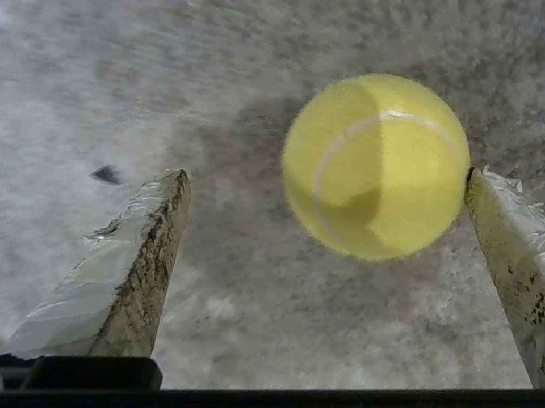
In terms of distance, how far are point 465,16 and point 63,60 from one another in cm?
19.6

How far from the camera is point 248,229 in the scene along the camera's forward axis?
20.1cm

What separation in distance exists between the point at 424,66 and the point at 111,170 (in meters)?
0.176

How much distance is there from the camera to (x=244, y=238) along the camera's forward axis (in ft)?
0.670

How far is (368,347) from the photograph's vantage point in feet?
0.667

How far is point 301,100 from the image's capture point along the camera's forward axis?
0.165m

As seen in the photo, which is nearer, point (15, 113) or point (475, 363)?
point (475, 363)

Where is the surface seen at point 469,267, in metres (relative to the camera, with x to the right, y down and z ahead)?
(0.093, 0.030, 0.166)

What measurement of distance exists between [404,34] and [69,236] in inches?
9.32

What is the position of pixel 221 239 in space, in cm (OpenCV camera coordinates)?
(-2.9, 2.0, 21.0)

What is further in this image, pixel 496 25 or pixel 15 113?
pixel 15 113

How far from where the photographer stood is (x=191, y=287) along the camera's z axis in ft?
0.764

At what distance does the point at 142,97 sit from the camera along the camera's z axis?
0.633 feet

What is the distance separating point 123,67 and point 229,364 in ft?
0.633

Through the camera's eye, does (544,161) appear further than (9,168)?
No

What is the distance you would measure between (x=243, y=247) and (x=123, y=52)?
11.8 centimetres

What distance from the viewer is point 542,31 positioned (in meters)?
0.125

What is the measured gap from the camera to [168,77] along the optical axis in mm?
184

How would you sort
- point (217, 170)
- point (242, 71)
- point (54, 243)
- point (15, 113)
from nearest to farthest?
1. point (242, 71)
2. point (217, 170)
3. point (15, 113)
4. point (54, 243)

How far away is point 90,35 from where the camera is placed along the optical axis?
190 millimetres

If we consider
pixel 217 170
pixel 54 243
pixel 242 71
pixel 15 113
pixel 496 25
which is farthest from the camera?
pixel 54 243

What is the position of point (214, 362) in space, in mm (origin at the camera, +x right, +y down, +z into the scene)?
(-39, 109, 252)

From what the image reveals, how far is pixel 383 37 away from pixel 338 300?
0.433ft
